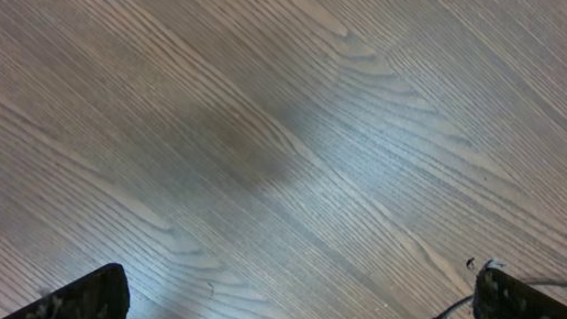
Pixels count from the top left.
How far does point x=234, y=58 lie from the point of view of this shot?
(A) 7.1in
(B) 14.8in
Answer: (B)
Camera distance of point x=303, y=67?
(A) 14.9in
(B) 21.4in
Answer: (A)
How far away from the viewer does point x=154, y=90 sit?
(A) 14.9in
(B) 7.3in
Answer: (A)
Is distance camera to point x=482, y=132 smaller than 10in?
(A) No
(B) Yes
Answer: (A)
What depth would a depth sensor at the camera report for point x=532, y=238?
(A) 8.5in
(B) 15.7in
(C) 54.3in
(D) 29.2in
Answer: (B)
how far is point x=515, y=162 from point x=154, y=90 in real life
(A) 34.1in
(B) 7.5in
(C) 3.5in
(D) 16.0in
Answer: (D)
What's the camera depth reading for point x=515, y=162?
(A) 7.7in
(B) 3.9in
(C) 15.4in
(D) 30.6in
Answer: (C)
